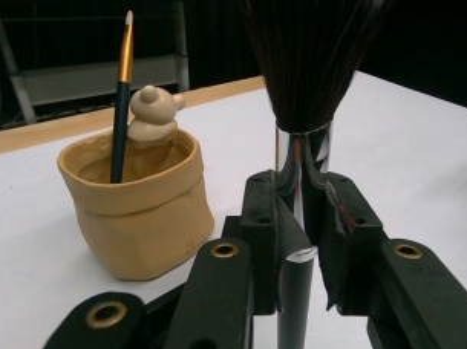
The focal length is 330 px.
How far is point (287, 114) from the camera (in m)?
0.08
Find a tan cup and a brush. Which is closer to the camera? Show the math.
Tan cup: at (144, 218), depth ≈ 18.1 cm
Brush: at (311, 34), depth ≈ 6.3 cm
Comparison: 6.3 < 18.1
Closer: brush
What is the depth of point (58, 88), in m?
1.46
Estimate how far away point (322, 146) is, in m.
0.09
